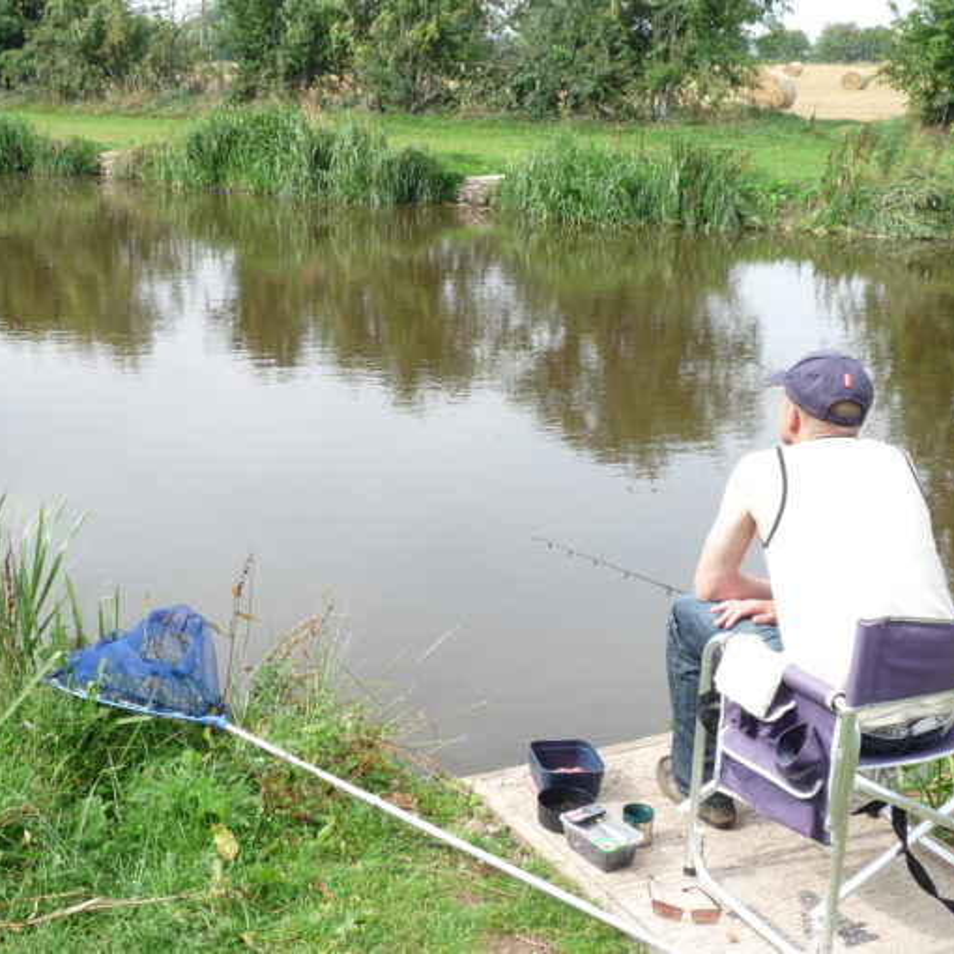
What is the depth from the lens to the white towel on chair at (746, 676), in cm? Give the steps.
Edges: (762, 639), (741, 708)
True span parallel to the image plane ≈ 14.2 cm
Apparent span = √((762 − 741)² + (708 − 639)²) = 72 px
Focal length ≈ 1430 px
Depth = focal length × true span ÷ apparent span = 1430 × 14.2 ÷ 72 = 282.0 cm
